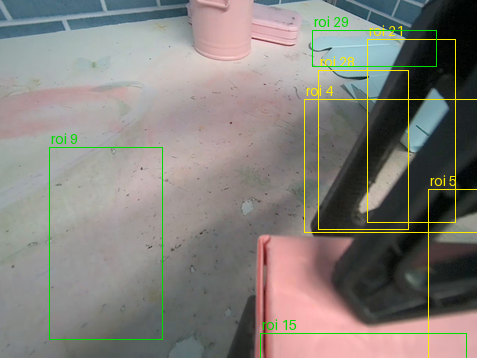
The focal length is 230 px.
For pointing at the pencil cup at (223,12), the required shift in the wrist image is up.
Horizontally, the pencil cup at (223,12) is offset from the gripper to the left.
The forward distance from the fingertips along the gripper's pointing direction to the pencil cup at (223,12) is 12.0 in.
